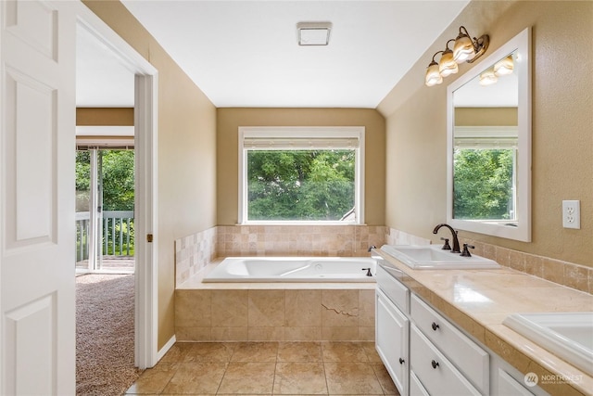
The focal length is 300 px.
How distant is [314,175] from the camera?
395 centimetres

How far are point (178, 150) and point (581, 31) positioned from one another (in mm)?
2581

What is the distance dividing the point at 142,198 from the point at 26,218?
1072mm

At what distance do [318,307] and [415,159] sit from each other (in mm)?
1628

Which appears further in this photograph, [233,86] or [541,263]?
[233,86]

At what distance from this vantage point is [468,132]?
1.98 m

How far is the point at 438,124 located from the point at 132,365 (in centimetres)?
292

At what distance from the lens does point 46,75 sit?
1146 mm

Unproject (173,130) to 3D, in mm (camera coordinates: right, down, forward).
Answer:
(-1019, -561, 2523)

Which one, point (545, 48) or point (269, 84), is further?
point (269, 84)

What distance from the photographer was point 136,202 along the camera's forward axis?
214 centimetres

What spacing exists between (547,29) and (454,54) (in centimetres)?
49

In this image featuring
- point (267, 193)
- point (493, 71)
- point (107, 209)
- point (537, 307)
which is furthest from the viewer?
point (107, 209)

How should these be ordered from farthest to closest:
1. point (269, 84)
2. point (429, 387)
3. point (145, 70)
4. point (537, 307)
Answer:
point (269, 84)
point (145, 70)
point (429, 387)
point (537, 307)

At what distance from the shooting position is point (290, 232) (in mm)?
3834

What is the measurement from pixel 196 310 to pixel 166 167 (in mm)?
1223

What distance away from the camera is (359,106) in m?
3.77

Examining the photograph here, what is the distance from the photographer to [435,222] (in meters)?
2.46

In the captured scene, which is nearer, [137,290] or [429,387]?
[429,387]

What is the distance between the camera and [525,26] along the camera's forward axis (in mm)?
1450

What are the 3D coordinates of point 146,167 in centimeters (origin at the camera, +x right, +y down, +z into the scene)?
(-105, -21, 213)

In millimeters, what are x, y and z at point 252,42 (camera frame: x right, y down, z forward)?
(-317, -1123, 2193)

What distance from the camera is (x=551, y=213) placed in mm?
1333
